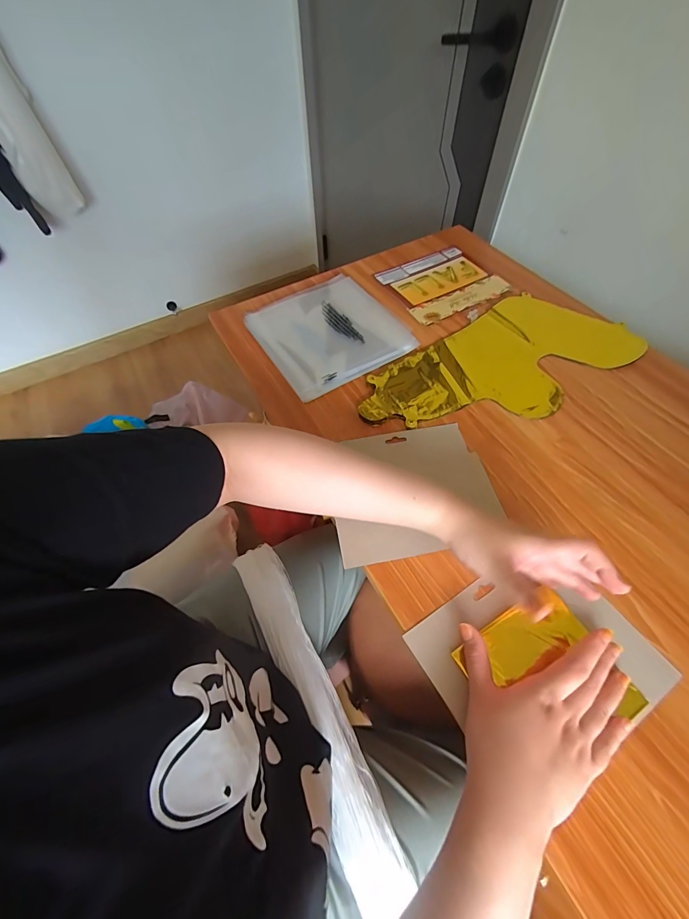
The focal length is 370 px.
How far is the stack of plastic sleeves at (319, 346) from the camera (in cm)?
58.8
